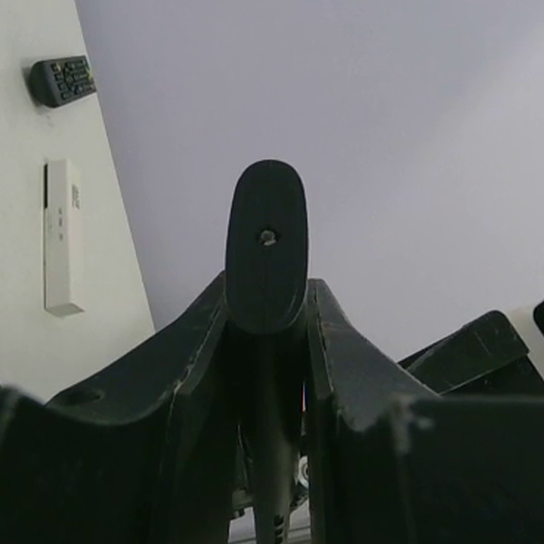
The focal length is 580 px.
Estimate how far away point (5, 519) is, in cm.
3.1
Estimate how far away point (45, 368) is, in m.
0.481
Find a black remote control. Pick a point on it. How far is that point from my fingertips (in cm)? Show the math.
Where the fingertips would meet: pixel (273, 286), depth: about 14.9 cm
Black remote control: pixel (61, 80), depth: about 59.5 cm
Ahead = object depth - fingertip depth = 59.5 - 14.9 = 44.6 cm
Right of the fingertips: about -23.3 cm
Down from the fingertips: about -16.0 cm
Straight-line distance = sqrt(ahead^2 + right^2 + down^2) = sqrt(44.6^2 + (-23.3)^2 + (-16.0)^2) = 52.8 cm
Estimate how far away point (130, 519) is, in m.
0.052
